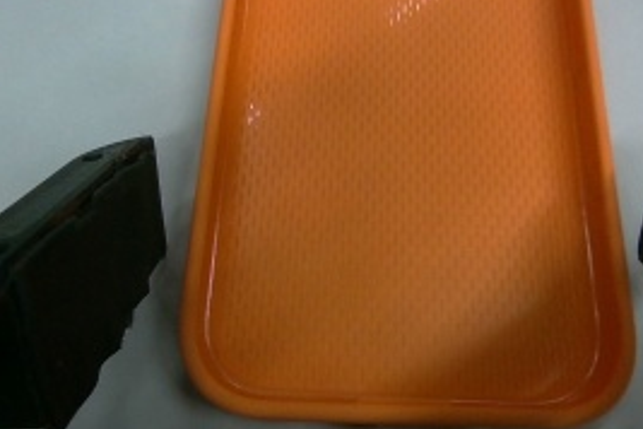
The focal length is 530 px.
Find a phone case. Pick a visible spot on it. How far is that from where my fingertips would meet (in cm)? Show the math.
Where the fingertips would meet: at (398, 180), depth: about 11.4 cm
Phone case: at (403, 97), depth: about 11.0 cm
Ahead = object depth - fingertip depth = 11.0 - 11.4 = -0.4 cm
Right of the fingertips: about 0.1 cm
Down from the fingertips: about -1.7 cm
Straight-line distance = sqrt(ahead^2 + right^2 + down^2) = sqrt((-0.4)^2 + 0.1^2 + (-1.7)^2) = 1.7 cm
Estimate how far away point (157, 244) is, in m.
0.09
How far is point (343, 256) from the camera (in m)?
0.10
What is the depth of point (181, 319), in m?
0.09
